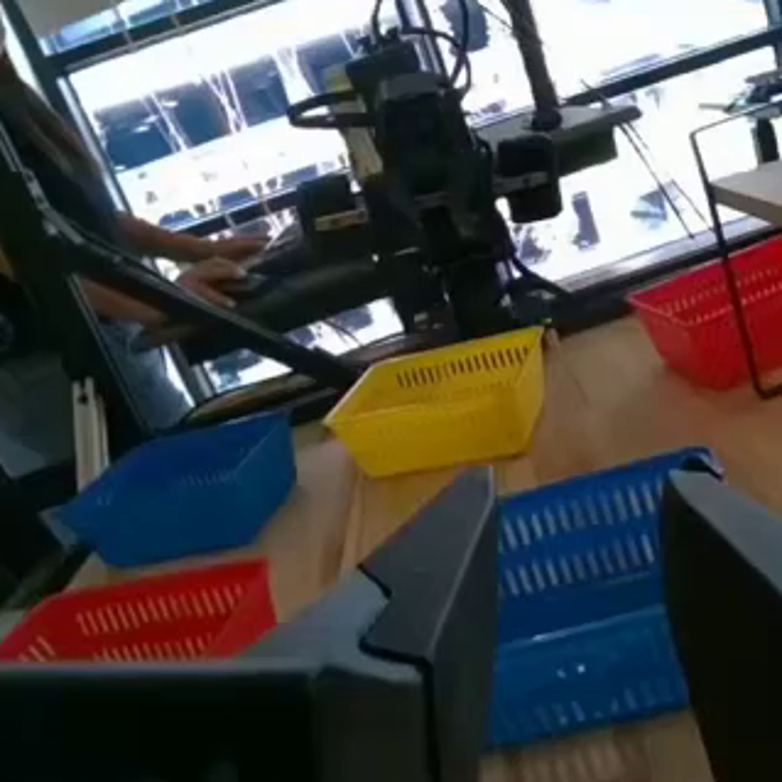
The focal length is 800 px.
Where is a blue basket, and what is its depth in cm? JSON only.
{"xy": [185, 501], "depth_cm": 55.7}
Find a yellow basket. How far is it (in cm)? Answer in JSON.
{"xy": [440, 408], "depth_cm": 56.1}
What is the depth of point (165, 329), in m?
0.87
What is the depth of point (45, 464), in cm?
81.9
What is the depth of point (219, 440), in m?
0.65
